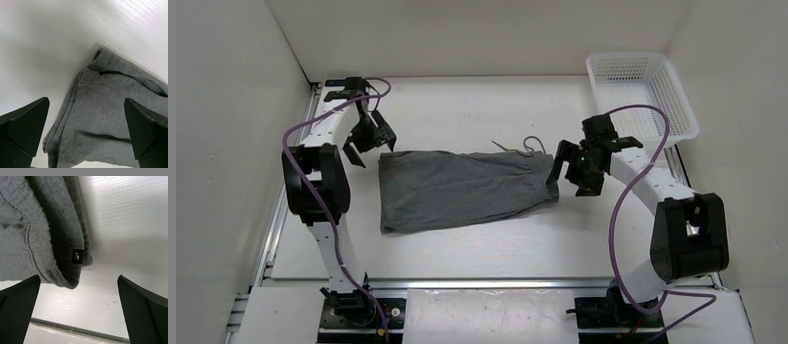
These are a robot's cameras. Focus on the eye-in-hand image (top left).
[request] What advance is still needed to bring the fingertips level with the layered grey cloth @ [111, 115] in cm? Round it.
[reply] About 3 cm
[request] In which lateral direction, left or right, does the layered grey cloth @ [111, 115] sit relative to the gripper?
[reply] Right
